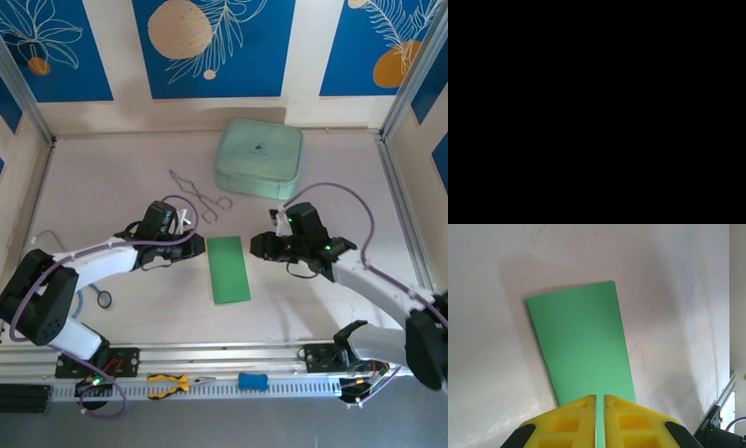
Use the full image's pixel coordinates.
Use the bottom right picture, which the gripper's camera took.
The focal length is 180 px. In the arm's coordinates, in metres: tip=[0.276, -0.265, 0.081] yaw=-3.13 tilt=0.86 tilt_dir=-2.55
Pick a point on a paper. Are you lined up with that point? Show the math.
Paper: at (580, 336)
Spot straight below the gripper: (541, 380)
Offset right in the image ~ 0.037 m
Offset up in the image ~ 0.034 m
Image right, in the arm's axes = (cos(yaw), sin(yaw)) = (cos(-3.13), sin(-3.13)) = (-1.000, -0.012)
Image up, in the arm's axes = (-sin(yaw), cos(yaw)) = (0.012, -1.000)
Move = offset right * image right + offset up * image up = 0.037 * (-1.000, -0.012) + 0.034 * (0.012, -1.000) = (-0.037, -0.034) m
Target = tip + move = (0.276, -0.265) + (-0.037, -0.034) = (0.239, -0.299) m
Length of the move = sqrt((-0.037)**2 + (-0.034)**2) = 0.050 m
Lined up (within 0.02 m)? 0.050 >= 0.02, so no
